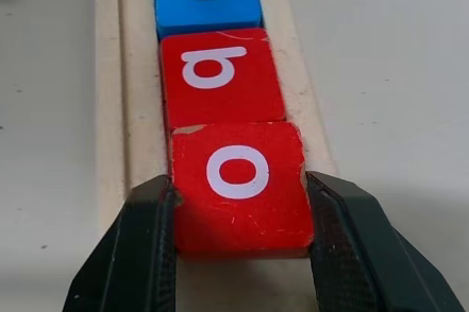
> Let's figure out how wide the red letter block at x=238, y=172 is. Answer in a sentence.
I'd say 2.7 centimetres.
> Say the depth of the red letter block at x=238, y=172. Tell me briefly.
Maybe 9.3 centimetres.
